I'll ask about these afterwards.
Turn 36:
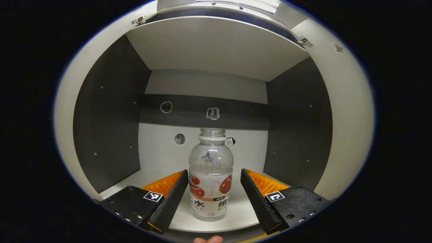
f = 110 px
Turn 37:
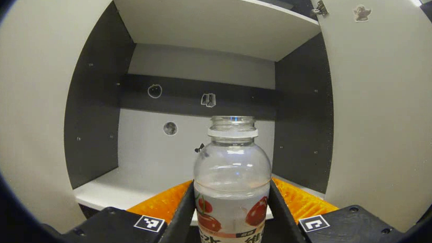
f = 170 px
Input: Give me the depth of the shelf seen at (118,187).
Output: 295 mm
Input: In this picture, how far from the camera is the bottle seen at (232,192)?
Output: 101 mm
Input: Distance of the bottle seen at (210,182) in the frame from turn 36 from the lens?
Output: 107 mm
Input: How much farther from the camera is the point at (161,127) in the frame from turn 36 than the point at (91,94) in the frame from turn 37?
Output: 57 mm
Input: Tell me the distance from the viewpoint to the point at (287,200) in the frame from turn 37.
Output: 101 mm
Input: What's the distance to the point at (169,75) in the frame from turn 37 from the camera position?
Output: 442 mm
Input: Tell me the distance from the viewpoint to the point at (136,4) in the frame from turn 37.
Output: 243 mm
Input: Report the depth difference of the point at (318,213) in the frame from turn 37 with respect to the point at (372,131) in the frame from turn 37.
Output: -97 mm
